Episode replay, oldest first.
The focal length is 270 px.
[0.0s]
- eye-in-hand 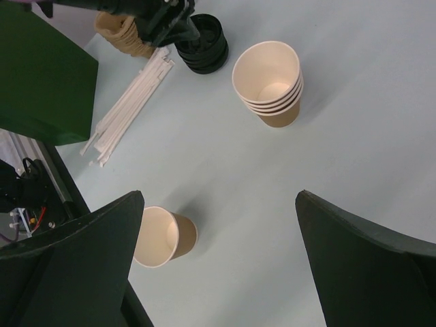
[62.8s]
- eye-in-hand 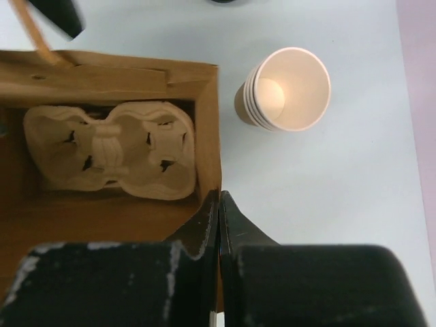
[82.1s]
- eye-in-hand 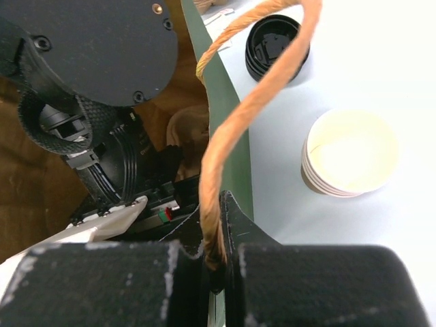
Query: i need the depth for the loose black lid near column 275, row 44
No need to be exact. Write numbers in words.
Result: sixteen inches
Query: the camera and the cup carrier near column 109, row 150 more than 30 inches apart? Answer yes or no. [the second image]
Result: no
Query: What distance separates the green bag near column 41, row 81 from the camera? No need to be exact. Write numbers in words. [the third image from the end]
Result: twenty inches
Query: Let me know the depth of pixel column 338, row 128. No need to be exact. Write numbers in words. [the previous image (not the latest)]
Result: seventeen inches
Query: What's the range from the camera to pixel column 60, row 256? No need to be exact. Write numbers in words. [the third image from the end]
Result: three inches
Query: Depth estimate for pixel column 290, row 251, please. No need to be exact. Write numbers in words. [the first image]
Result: sixteen inches
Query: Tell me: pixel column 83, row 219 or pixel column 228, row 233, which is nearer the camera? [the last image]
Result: pixel column 228, row 233
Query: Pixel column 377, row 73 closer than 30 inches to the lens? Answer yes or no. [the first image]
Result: yes
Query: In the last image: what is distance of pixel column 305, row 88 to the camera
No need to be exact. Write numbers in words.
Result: seventeen inches
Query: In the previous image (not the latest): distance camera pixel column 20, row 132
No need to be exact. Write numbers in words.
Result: eleven inches
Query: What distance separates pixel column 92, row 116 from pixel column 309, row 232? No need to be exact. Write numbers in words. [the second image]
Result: fifteen inches
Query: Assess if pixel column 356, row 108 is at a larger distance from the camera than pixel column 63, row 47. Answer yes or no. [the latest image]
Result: yes
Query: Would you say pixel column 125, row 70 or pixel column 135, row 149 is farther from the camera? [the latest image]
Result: pixel column 135, row 149
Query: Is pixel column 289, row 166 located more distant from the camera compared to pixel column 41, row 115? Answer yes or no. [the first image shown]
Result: no
